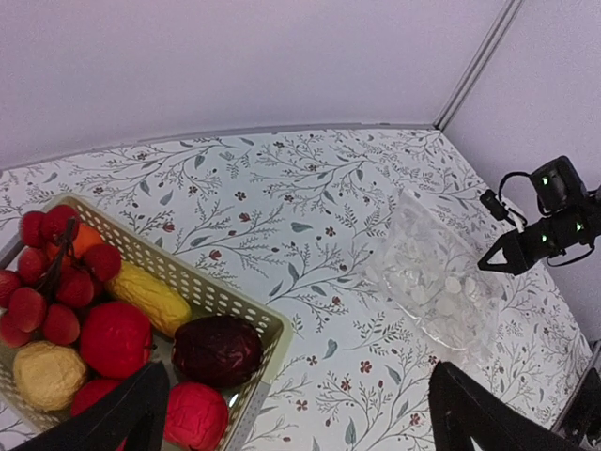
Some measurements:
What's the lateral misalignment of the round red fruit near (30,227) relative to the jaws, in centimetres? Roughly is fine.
left by 25 cm

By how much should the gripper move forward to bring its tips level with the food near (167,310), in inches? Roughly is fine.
about 6 in

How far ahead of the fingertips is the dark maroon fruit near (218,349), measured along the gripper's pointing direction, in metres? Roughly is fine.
about 0.12 m

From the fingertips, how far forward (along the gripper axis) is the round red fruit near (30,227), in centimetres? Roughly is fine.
about 14 cm

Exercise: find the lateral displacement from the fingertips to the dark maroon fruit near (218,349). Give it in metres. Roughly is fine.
left by 0.07 m

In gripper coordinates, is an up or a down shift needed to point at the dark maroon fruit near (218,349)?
down

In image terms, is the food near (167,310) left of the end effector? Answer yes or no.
yes

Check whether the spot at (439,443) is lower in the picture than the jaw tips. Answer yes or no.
yes

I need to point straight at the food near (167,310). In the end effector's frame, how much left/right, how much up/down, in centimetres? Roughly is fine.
left by 13 cm, down by 12 cm

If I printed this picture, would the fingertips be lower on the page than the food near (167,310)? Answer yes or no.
yes

